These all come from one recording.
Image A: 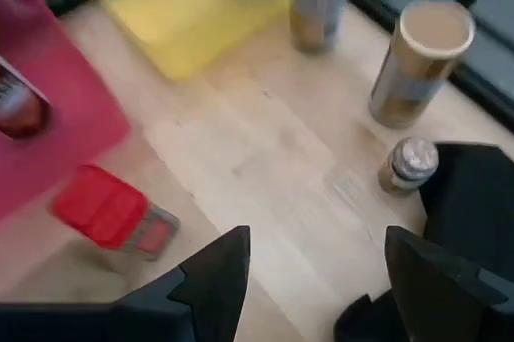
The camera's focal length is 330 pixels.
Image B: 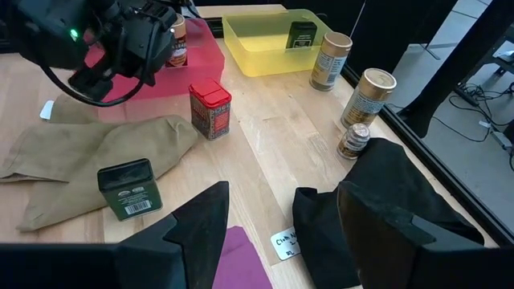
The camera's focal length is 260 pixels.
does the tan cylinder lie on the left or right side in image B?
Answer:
Right
